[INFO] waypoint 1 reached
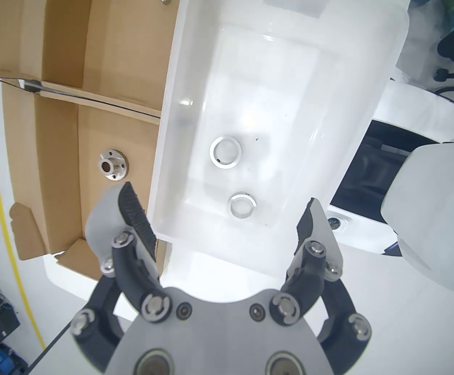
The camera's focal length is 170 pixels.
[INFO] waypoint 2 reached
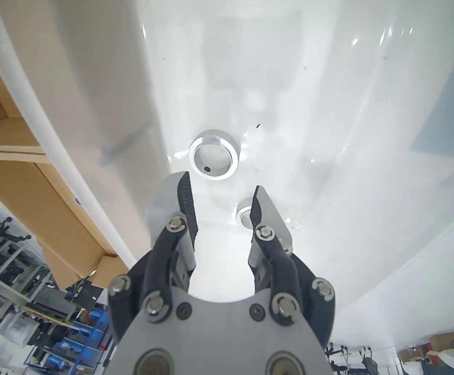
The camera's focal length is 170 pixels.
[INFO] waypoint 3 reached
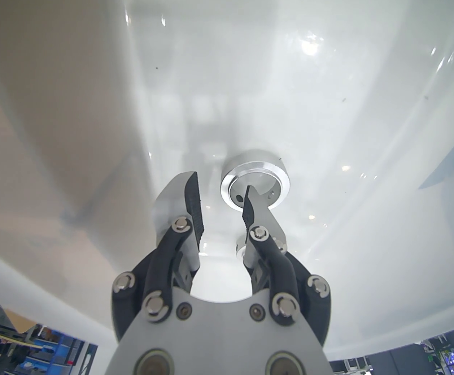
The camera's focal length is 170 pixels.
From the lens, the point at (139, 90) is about 3.7 in away.
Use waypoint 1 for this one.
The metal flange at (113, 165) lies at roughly 11.3 in from the camera.
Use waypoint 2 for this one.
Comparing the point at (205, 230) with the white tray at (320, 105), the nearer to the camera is the white tray at (320, 105).
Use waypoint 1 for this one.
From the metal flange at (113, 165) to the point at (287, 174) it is 11.5 in.
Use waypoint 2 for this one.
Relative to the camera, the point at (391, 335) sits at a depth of 94.6 in.
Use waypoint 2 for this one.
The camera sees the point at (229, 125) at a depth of 6.2 in.
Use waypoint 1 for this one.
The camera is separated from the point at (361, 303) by 44.7 in.
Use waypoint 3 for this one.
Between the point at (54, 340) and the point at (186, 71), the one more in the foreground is the point at (186, 71).
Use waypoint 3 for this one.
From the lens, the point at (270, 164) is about 4.6 in away.
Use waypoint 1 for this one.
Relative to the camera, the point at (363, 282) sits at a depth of 42.5 in.
